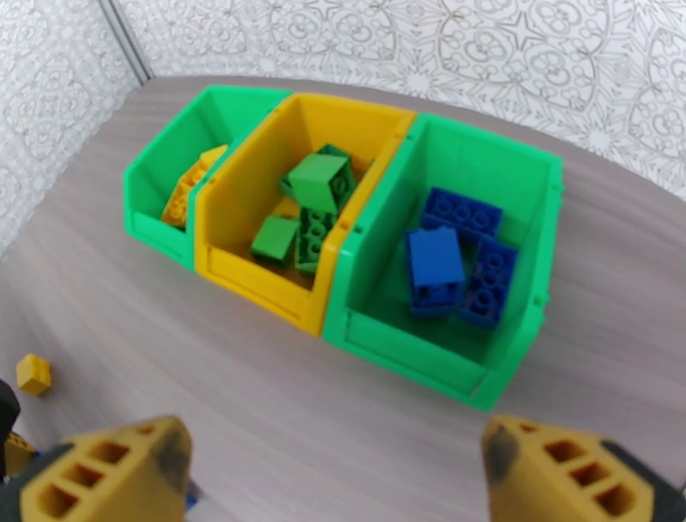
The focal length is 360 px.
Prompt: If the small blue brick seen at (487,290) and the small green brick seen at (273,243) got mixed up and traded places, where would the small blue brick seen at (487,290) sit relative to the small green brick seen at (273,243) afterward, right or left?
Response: Left.

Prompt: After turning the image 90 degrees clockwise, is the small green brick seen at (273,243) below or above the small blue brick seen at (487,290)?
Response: Above.

